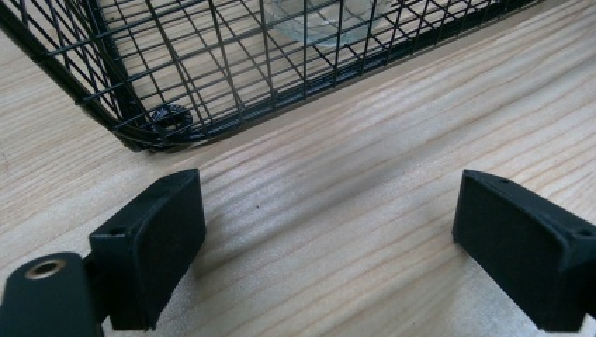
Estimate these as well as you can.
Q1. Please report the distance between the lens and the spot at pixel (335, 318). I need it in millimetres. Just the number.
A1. 89

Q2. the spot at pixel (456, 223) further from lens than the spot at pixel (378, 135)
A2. No.

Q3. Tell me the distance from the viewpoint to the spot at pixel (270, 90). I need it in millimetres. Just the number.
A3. 117

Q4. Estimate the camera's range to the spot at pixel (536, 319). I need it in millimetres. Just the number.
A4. 62

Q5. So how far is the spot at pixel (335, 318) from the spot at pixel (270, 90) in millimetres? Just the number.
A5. 82

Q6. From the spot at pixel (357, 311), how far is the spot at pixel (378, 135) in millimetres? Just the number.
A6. 64

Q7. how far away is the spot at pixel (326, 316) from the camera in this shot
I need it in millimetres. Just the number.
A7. 89

